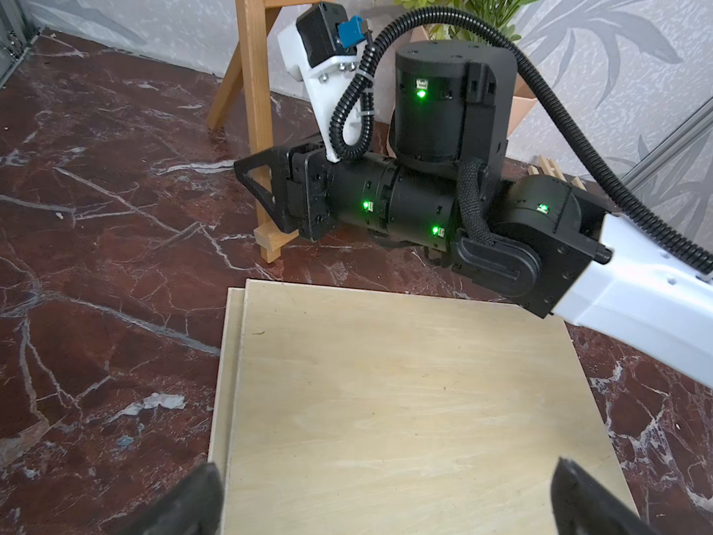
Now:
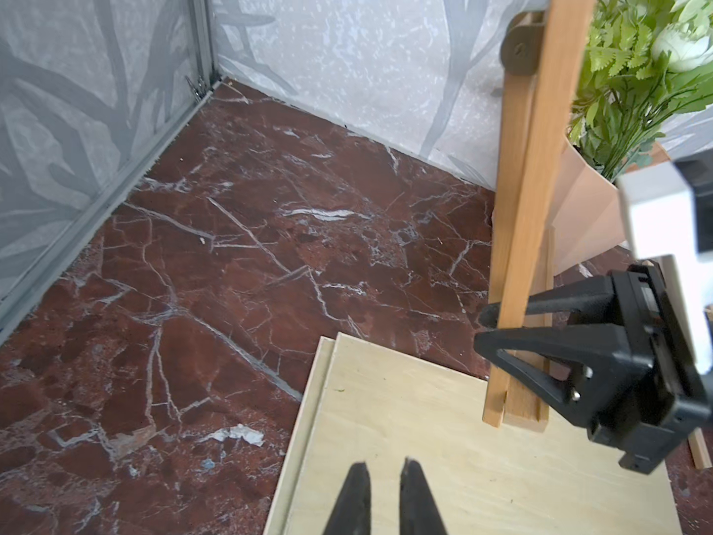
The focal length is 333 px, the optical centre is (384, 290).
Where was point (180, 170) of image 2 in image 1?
[7, 141]
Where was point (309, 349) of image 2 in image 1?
[218, 304]
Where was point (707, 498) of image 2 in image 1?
[601, 346]
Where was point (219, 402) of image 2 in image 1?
[124, 378]
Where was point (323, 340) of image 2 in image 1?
[232, 291]
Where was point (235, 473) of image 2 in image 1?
[159, 441]
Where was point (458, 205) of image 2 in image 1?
hidden
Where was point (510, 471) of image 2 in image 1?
[441, 366]
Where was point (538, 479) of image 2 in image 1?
[466, 366]
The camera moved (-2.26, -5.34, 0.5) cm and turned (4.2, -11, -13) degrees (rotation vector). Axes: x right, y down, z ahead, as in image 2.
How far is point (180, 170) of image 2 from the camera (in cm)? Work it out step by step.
In image 1: (7, 141)
Lens distortion: small, but non-square pixels can throw off triangulation
Estimated depth ≈ 42.4 cm
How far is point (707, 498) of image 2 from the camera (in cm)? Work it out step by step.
In image 1: (601, 346)
Lens distortion: small, but non-square pixels can throw off triangulation
Estimated depth ≈ 44.6 cm
